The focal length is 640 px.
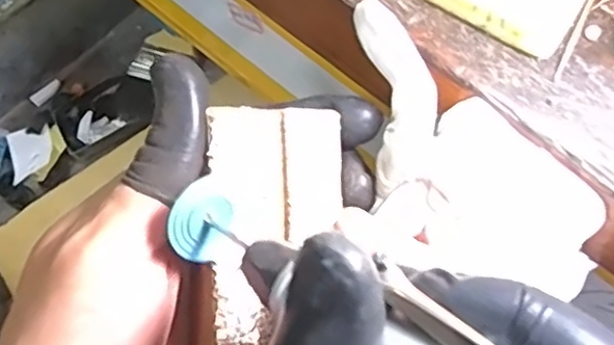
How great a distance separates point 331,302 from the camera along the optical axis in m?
0.122

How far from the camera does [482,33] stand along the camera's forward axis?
0.217m

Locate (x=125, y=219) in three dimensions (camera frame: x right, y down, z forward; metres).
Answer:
(-0.051, 0.013, 0.187)

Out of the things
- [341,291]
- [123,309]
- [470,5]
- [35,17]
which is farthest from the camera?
[35,17]

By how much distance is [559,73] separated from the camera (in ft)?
0.688

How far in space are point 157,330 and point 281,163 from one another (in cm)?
6.2

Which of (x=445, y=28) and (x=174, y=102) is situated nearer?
(x=174, y=102)

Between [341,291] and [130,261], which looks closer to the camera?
[341,291]

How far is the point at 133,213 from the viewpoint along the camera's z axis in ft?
0.617

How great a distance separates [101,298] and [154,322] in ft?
0.054

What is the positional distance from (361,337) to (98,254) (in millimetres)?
89

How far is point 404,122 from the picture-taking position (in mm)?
210

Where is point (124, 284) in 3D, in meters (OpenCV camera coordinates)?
(-0.050, 0.030, 0.183)

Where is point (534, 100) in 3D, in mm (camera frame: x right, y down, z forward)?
(74, -24, 205)

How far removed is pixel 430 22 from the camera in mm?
219

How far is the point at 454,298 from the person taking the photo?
0.131m

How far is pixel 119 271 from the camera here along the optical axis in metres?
0.184

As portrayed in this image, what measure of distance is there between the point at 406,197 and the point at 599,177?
0.060m

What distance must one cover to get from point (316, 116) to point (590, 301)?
143 mm

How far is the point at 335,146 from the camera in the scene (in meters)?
0.217

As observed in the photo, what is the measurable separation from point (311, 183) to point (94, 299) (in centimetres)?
7.3

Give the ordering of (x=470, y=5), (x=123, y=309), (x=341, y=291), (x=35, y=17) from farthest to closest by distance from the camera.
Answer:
(x=35, y=17) > (x=470, y=5) > (x=123, y=309) > (x=341, y=291)

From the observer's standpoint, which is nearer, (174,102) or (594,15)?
(174,102)
